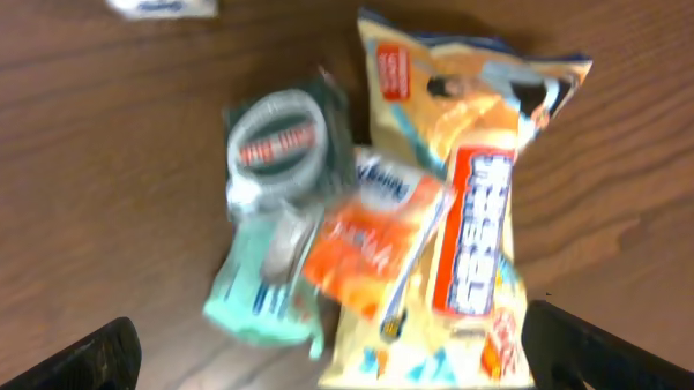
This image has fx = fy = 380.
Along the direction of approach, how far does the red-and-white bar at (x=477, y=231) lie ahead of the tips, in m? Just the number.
0.082
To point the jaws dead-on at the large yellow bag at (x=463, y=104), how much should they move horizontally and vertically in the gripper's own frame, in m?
right: 0.063 / up: 0.043
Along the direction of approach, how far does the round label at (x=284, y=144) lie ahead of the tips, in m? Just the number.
0.107
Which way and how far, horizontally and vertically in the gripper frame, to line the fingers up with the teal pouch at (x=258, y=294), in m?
left: 0.033 / down: 0.051
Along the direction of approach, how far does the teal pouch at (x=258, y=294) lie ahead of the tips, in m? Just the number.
0.085
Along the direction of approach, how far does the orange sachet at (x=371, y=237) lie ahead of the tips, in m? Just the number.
0.078
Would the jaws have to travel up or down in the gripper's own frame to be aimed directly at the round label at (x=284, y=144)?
up
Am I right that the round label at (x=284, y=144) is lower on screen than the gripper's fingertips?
no
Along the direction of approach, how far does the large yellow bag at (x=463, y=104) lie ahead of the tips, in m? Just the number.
0.101
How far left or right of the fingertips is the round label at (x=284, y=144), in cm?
left: 1.9
